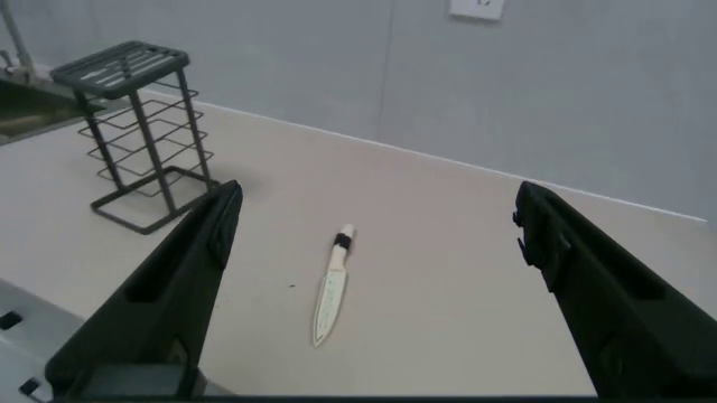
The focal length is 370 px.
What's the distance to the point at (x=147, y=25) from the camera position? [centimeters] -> The depth is 84.8cm.
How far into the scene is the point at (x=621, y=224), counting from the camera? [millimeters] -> 534mm.
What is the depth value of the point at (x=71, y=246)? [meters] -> That's 0.422m.
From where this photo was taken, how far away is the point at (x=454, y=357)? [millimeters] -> Approximately 341mm.
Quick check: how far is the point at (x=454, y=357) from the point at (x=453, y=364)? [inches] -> Estimated: 0.3in.
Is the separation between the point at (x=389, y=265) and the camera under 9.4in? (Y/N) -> N
